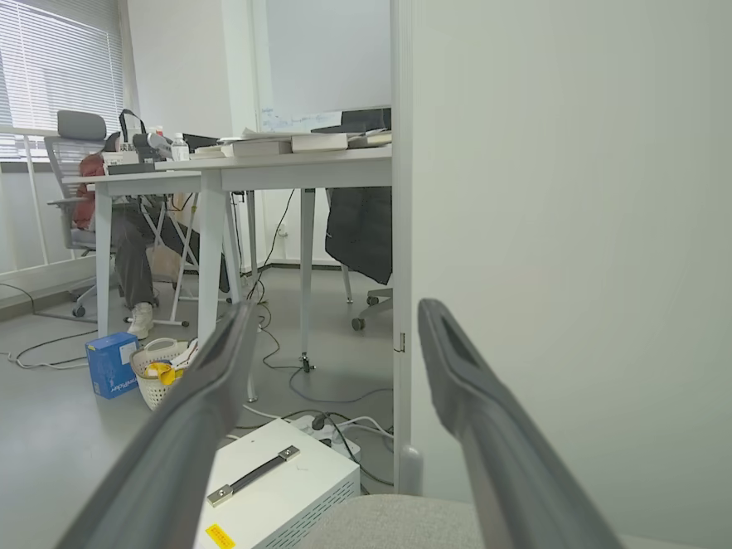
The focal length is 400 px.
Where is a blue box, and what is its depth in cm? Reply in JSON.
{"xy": [109, 351], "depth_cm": 127.9}
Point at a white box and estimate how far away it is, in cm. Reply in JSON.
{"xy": [268, 515], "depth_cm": 62.2}
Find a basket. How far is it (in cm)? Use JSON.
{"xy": [161, 349], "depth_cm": 132.2}
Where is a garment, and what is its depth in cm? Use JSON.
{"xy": [360, 206], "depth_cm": 163.4}
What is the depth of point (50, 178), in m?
2.301
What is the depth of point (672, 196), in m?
0.427
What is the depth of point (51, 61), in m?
2.238
